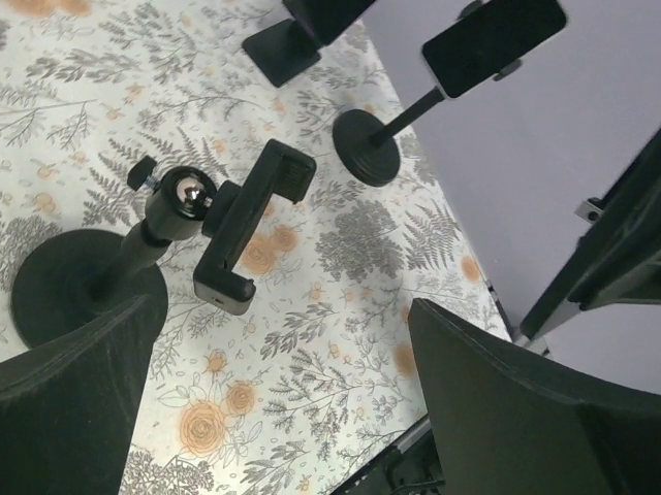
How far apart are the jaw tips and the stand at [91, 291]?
Roughly 241 millimetres.
